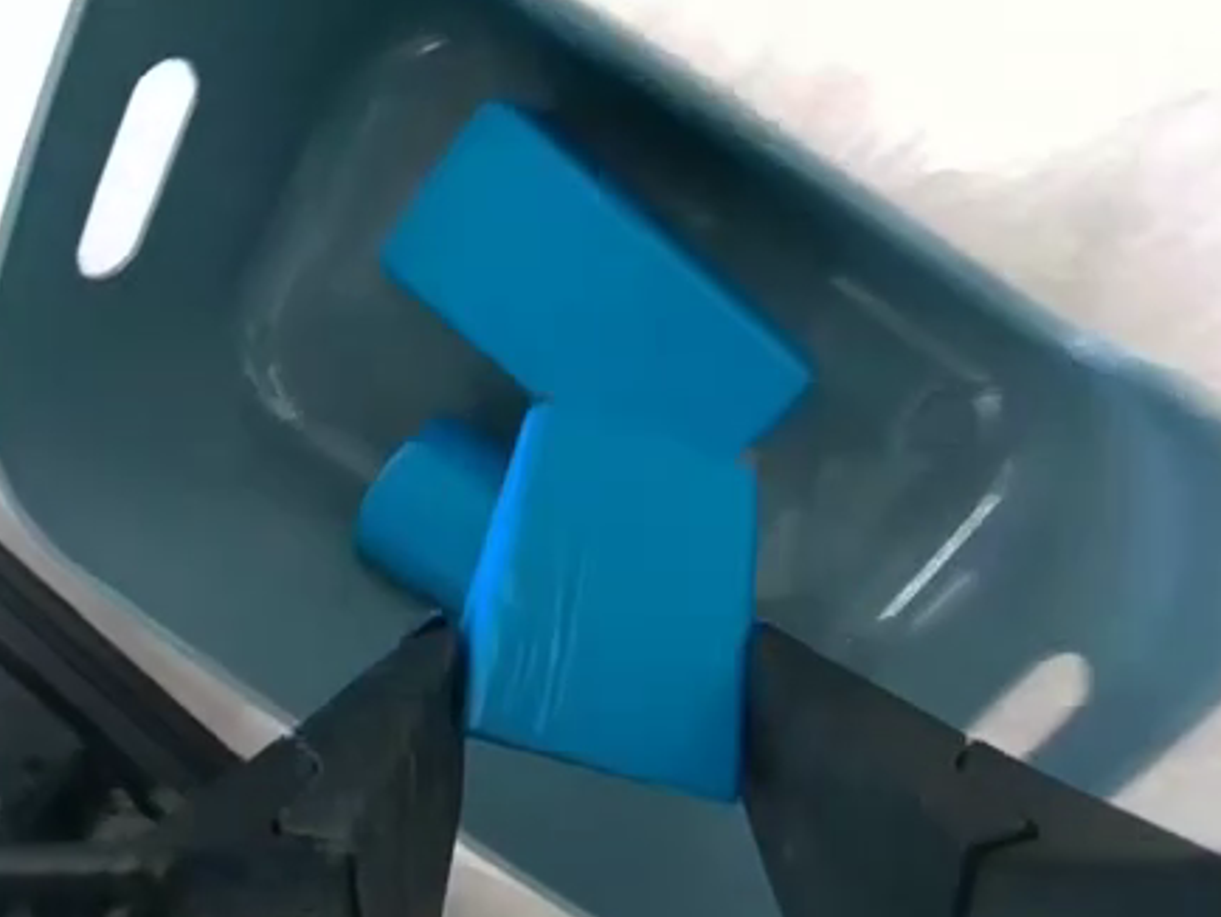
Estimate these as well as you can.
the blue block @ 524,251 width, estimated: 2.9 cm
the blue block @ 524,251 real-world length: 5.9 cm
